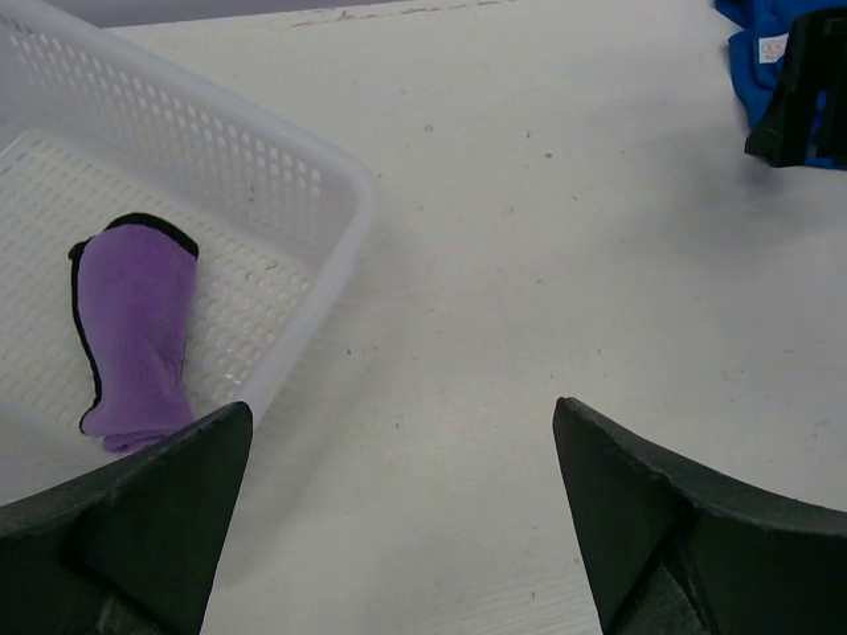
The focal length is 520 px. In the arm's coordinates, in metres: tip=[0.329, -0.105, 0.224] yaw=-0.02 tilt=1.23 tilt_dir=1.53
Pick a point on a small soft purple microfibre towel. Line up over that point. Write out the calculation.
Small soft purple microfibre towel: pixel (134, 274)
Going straight down, the gripper lands at: (391, 476)
Error right in the image ≈ -0.161 m
Error up in the image ≈ 0.111 m
Image right, in the arm's axes = (cos(yaw), sin(yaw)) = (cos(-0.02), sin(-0.02)) = (1.000, -0.020)
Image up, in the arm's axes = (-sin(yaw), cos(yaw)) = (0.020, 1.000)
Move = error right × image right + error up × image up = -0.161 × (1.000, -0.020) + 0.111 × (0.020, 1.000) = (-0.159, 0.114) m
Target = tip + move = (0.329, -0.105) + (-0.159, 0.114) = (0.170, 0.009) m
Length of the move = √((-0.159)² + 0.114²) = 0.196 m
Lined up before moving (within 0.02 m)? 0.196 ≥ 0.02, so no
